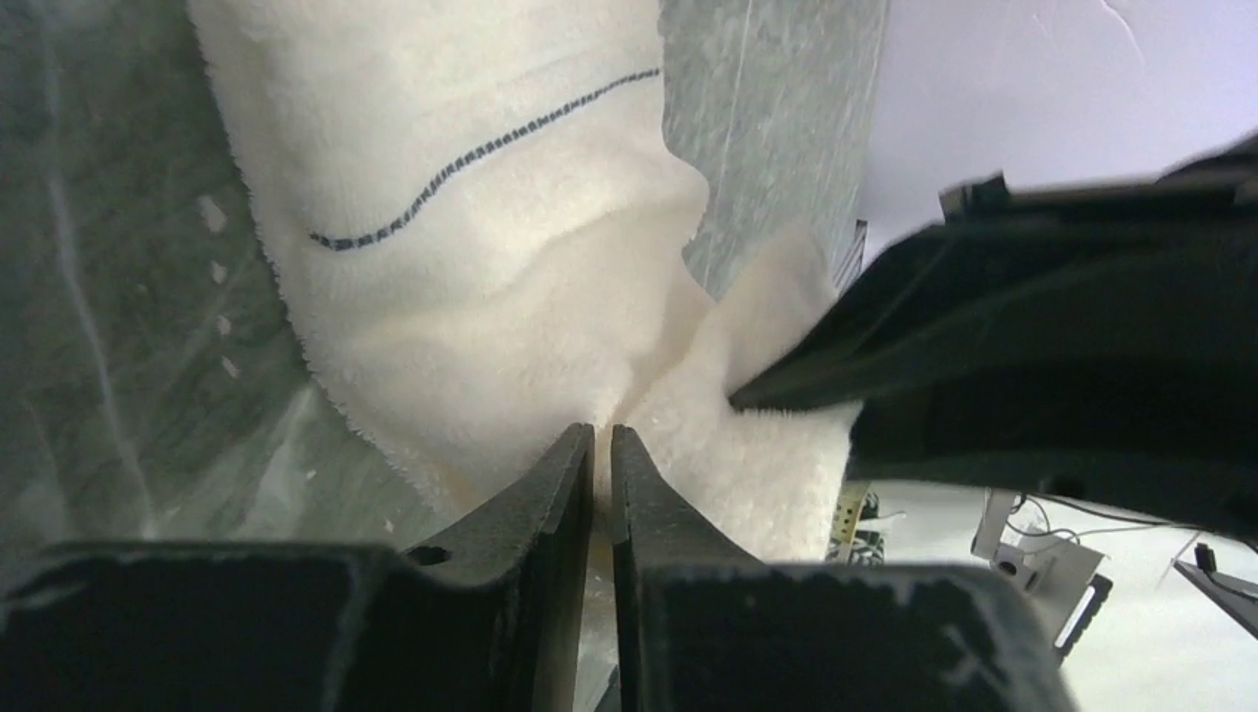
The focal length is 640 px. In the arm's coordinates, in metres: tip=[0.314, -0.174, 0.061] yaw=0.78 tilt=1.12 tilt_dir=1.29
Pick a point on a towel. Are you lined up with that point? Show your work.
Towel: at (478, 203)
Where the gripper would land if it went straight down: (535, 414)
Offset right in the image ~ 0.008 m (as if seen from straight overhead; perspective puts the point's pixel left of the landing spot)
Offset up in the image ~ 0.048 m
Image right, in the arm's axes = (cos(yaw), sin(yaw)) = (cos(0.78), sin(0.78)) = (0.711, 0.703)
Image up, in the arm's axes = (-sin(yaw), cos(yaw)) = (-0.703, 0.711)
Move = offset right * image right + offset up * image up = 0.008 * (0.711, 0.703) + 0.048 * (-0.703, 0.711) = (-0.028, 0.040) m
Target = tip + move = (0.314, -0.174) + (-0.028, 0.040) = (0.286, -0.134) m
Length of the move = sqrt((-0.028)**2 + 0.040**2) = 0.049 m
Lined up (within 0.02 m)? 0.049 >= 0.02, so no
